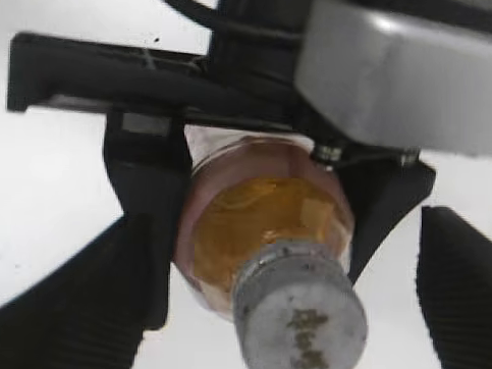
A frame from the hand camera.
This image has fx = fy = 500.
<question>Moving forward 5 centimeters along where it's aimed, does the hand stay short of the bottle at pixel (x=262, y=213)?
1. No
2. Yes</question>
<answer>1.</answer>
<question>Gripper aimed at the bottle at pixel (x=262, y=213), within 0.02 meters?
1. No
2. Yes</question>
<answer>2.</answer>
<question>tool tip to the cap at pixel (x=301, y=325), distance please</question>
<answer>0.7 inches</answer>
